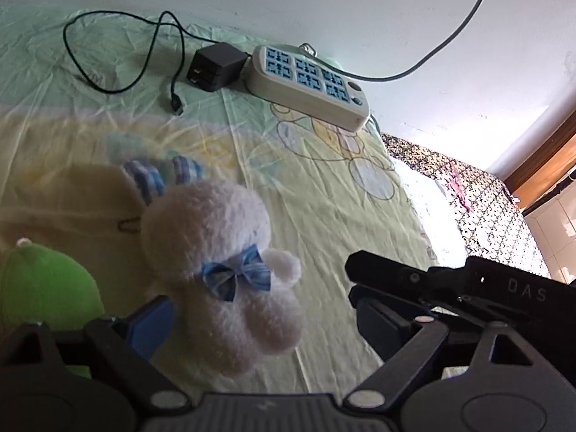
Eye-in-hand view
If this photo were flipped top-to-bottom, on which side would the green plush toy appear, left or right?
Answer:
left
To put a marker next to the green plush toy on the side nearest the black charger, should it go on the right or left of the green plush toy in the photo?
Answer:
right
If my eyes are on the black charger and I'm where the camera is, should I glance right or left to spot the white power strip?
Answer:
right
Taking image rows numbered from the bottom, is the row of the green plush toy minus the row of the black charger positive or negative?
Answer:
negative
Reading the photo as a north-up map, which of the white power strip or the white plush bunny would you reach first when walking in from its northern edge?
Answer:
the white power strip
